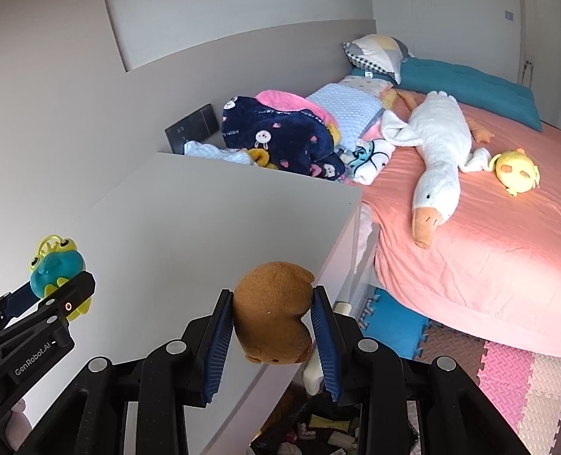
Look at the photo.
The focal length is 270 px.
**how far between point [391, 144] and point [133, 219]
[inches]**
Somewhere around 33.5 in.

**Does the navy blanket or point [359, 116] sit farther from the camera?**
Point [359, 116], by depth.

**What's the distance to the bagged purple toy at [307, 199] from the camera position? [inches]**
There isn't a bagged purple toy in this view.

**Please compare point [92, 394] and point [108, 134] and say which is nearer to the camera.**
Point [92, 394], I think.

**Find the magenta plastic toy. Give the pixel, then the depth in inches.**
I can't spot any magenta plastic toy.

